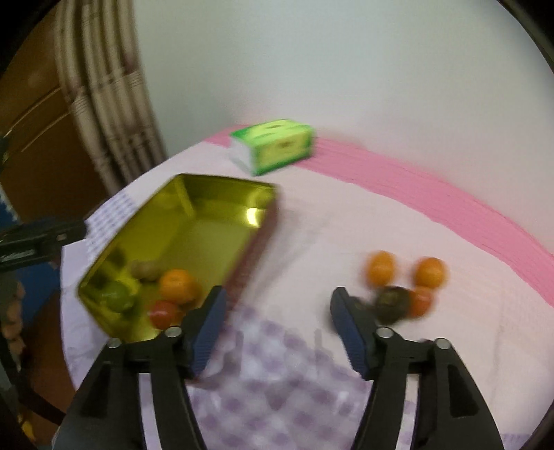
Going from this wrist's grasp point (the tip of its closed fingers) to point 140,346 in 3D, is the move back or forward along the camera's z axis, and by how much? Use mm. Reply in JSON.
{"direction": "back", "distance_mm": 66}

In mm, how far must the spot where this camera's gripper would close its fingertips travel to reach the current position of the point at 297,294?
79

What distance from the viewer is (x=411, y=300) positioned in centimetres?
15.9

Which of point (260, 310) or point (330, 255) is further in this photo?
point (330, 255)

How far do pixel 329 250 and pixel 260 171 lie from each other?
0.192 metres

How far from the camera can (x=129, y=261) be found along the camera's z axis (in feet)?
0.784

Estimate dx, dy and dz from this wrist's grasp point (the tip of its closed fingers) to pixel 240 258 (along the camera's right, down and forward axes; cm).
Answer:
(-3.3, -1.6, 5.0)

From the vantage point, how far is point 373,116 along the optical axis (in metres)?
0.351

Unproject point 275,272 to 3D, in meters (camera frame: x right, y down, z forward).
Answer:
(-0.003, 0.040, 0.223)

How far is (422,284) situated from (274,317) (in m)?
0.153

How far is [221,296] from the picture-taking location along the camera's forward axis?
103 millimetres

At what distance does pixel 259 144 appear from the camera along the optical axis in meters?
0.319

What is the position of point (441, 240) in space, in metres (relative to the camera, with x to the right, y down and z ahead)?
(0.224, 0.008, 0.231)

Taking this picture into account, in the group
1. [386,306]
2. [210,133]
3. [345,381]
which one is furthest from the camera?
[210,133]

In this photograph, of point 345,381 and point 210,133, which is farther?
point 210,133

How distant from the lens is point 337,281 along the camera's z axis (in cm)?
20.9

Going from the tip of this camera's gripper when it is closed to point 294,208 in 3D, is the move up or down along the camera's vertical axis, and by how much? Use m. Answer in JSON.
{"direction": "up", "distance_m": 0.073}

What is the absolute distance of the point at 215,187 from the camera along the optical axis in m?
0.288

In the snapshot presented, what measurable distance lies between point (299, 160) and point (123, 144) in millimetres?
968

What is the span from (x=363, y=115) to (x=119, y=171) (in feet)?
3.709

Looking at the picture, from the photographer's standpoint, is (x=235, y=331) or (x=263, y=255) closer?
(x=235, y=331)

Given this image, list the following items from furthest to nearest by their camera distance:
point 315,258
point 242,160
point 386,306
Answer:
point 242,160
point 315,258
point 386,306

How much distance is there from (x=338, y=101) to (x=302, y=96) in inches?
3.56

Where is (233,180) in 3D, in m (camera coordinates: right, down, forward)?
(-0.058, -0.071, 0.270)

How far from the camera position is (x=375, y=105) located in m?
0.333

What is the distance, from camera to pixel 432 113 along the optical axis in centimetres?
26.5

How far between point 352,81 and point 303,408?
50.2 centimetres
